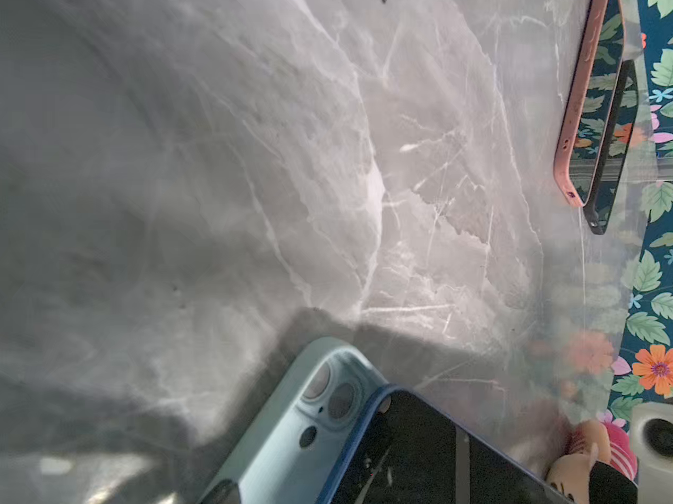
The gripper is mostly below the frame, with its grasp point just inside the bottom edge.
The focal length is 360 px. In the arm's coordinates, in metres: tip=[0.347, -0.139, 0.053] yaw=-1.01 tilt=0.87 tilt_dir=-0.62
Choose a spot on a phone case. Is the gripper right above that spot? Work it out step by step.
Phone case: pixel (280, 465)
Where the gripper would land: (283, 440)
Gap right in the picture ≈ -0.010 m
Gap up in the picture ≈ 0.004 m
Picture right, in the arm's axes = (cos(yaw), sin(yaw)) = (cos(-1.01), sin(-1.01)) = (0.532, -0.847)
Picture up, in the arm's axes = (-sin(yaw), cos(yaw)) = (0.847, 0.532)
Move = gap right × picture right + gap up × picture up = -0.010 × (0.532, -0.847) + 0.004 × (0.847, 0.532) = (-0.002, 0.011) m
Goal = tip + move = (0.347, -0.139) + (-0.002, 0.011) = (0.345, -0.128) m
Distance to move = √((-0.002)² + 0.011²) = 0.011 m
Lined up (within 0.02 m)? 0.011 < 0.02, so yes
